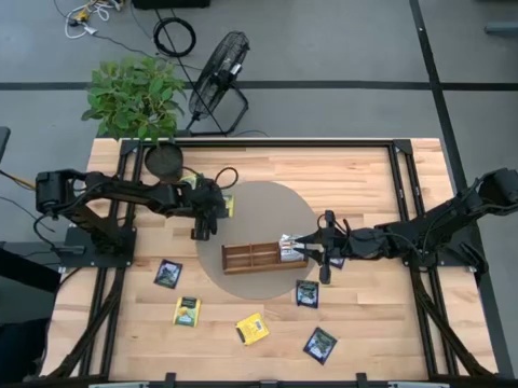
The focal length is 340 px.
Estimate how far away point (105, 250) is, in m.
0.932
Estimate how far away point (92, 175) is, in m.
0.706
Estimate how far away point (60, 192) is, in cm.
68.5
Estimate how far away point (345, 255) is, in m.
0.832
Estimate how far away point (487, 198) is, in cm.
73.0
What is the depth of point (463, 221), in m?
0.802
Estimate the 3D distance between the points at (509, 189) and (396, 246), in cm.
25.1
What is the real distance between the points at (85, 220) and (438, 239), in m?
0.867
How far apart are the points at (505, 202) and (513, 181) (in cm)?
4.3
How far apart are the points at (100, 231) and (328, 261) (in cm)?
57.7
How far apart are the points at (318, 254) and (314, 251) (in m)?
0.013
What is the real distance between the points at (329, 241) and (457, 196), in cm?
28.0
